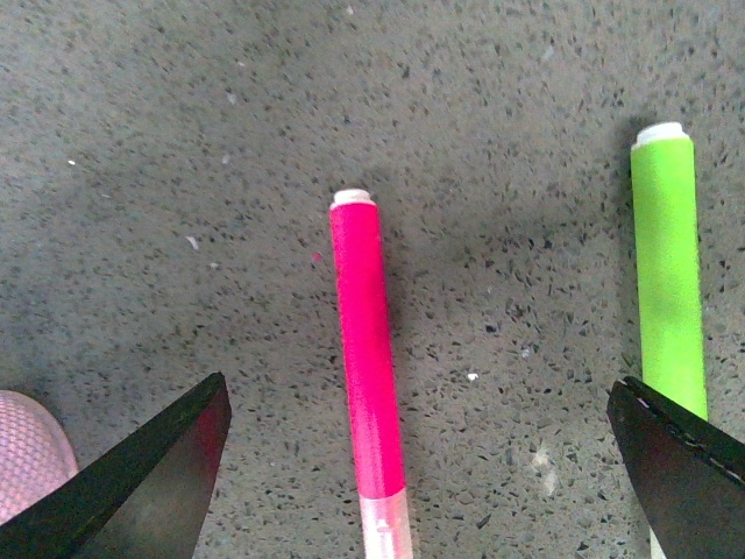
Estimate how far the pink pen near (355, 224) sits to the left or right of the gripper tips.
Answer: Left: 0.013 meters.
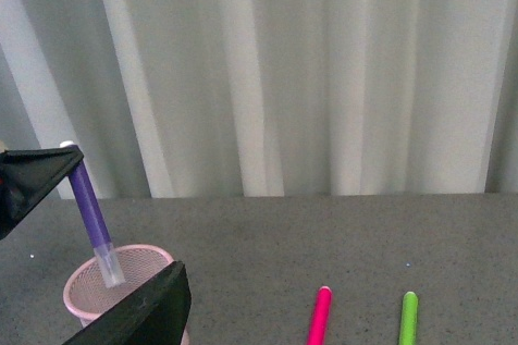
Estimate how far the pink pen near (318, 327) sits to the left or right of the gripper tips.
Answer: Left: 0.015 meters.
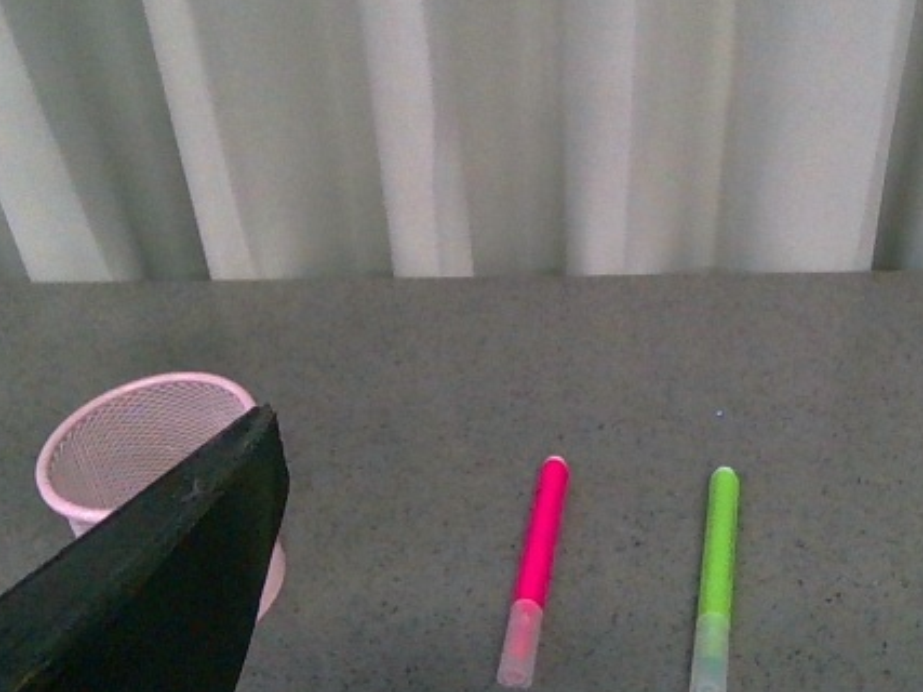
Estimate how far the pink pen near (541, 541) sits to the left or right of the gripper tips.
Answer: Left: 0.015 meters.
